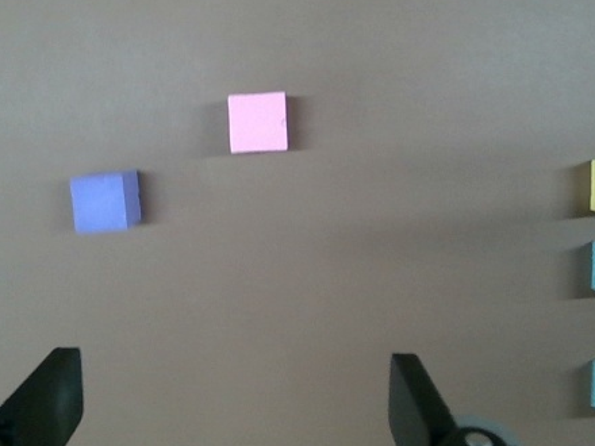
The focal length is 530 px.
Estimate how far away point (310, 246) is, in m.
0.625
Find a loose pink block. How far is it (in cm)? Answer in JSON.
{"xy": [257, 123], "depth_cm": 54.7}
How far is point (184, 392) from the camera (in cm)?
65.3
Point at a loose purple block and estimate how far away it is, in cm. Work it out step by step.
Pixel: (104, 202)
Edges: (71, 205), (140, 199)
Size in the image = sqrt((140 - 71)**2 + (205 - 199)**2) = 69 px
Real size ~ 7.5 cm
Distance from the camera = focal length * real size / size in the image = 530 * 7.5 / 69 = 57.6 cm
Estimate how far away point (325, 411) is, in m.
0.652
